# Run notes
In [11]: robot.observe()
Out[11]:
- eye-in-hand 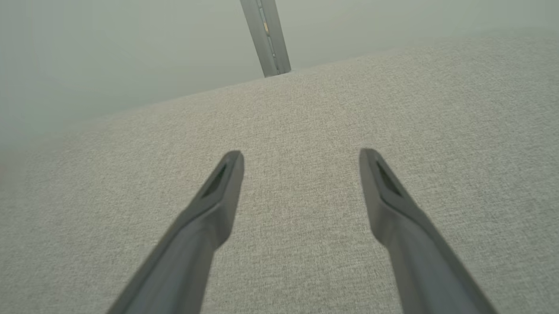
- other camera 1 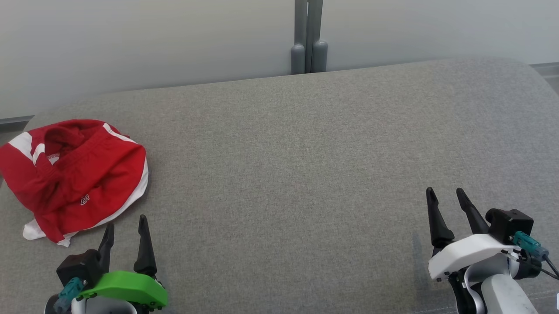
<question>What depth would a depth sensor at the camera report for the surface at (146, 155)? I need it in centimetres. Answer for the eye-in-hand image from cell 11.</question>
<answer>33.9</answer>
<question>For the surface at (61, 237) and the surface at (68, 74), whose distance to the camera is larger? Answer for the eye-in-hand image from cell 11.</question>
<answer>surface at (68, 74)</answer>
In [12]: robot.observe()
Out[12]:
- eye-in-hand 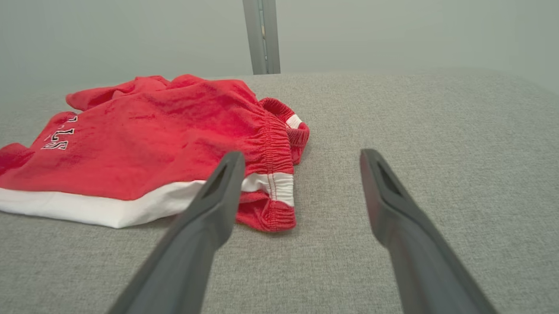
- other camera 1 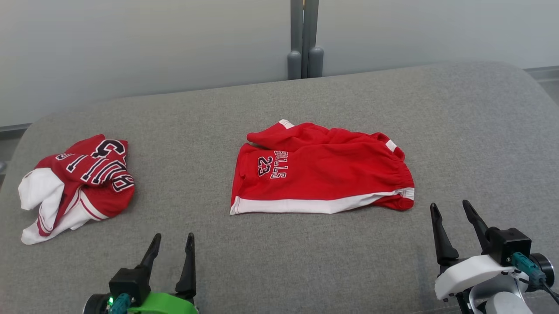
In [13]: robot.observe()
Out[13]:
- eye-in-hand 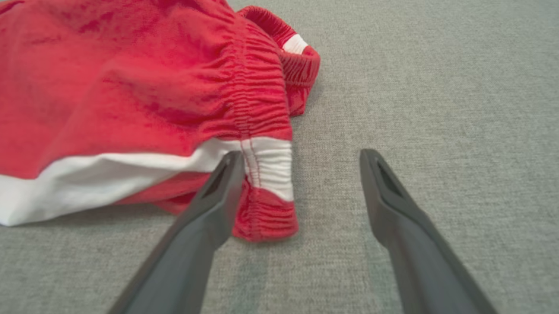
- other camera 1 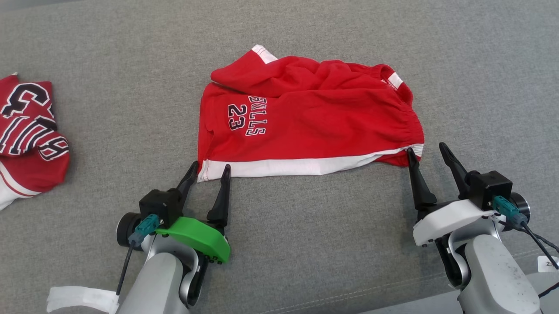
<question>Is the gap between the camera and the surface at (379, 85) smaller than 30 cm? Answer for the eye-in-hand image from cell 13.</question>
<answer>yes</answer>
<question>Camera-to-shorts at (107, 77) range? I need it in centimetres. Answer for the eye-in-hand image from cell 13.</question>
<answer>11.1</answer>
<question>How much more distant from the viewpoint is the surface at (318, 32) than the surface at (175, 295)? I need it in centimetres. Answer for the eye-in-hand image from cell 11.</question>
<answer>62.0</answer>
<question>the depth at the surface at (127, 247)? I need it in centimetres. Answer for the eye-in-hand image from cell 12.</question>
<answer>21.7</answer>
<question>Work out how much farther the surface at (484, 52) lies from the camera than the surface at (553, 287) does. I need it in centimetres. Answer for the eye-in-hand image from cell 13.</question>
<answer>8.7</answer>
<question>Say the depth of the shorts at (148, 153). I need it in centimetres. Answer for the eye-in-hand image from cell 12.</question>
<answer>24.5</answer>
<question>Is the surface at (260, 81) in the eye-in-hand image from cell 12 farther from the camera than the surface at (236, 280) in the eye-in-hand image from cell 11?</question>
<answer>yes</answer>
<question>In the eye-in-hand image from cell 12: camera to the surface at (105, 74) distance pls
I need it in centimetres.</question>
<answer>78.0</answer>
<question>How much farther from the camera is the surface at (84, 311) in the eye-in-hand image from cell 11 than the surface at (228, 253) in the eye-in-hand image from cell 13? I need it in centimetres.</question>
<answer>9.1</answer>
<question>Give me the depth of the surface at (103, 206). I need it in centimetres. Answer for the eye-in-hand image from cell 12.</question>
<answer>23.7</answer>
